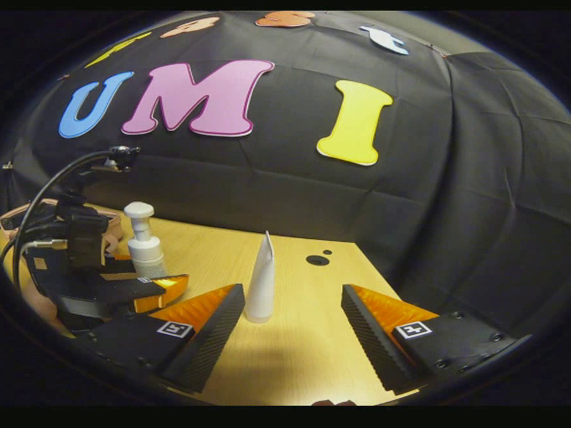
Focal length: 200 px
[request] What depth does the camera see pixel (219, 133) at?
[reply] It's roughly 401 millimetres from the lens.
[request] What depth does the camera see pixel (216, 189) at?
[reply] It's roughly 473 millimetres from the lens.
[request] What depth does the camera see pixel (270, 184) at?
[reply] It's roughly 478 millimetres from the lens.
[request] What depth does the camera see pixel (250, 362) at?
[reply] It's roughly 155 millimetres from the lens.
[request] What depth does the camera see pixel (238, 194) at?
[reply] It's roughly 485 millimetres from the lens.
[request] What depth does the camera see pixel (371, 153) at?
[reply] It's roughly 450 millimetres from the lens.
